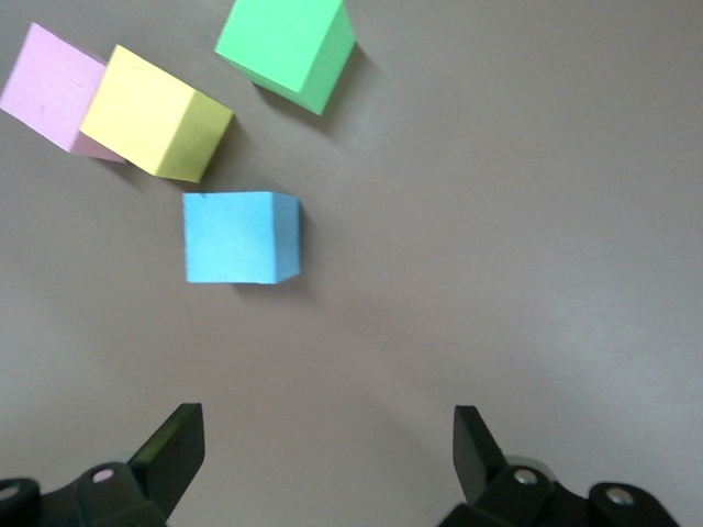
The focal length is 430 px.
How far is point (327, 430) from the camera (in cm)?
34.6
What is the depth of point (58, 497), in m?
0.102
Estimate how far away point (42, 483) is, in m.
0.385
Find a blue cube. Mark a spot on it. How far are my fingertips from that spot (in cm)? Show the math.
Where the fingertips would meet: at (328, 429), depth ≈ 16.4 cm
Blue cube: at (242, 237), depth ≈ 27.3 cm
Ahead = object depth − fingertip depth = 27.3 − 16.4 = 10.9 cm
Right of the fingertips ≈ -6.2 cm
Down from the fingertips ≈ -8.2 cm
Distance = √(ahead² + right² + down²) = √(10.9² + (-6.2)² + (-8.2)²) = 15.0 cm
